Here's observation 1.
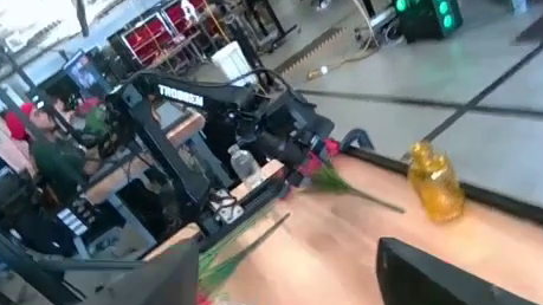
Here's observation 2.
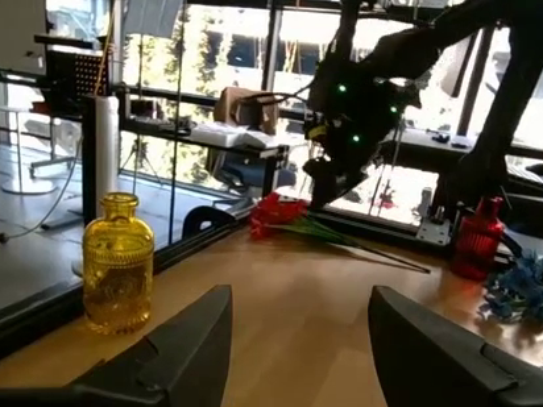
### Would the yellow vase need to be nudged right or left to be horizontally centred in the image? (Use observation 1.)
Left.

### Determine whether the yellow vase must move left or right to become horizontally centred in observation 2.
Right.

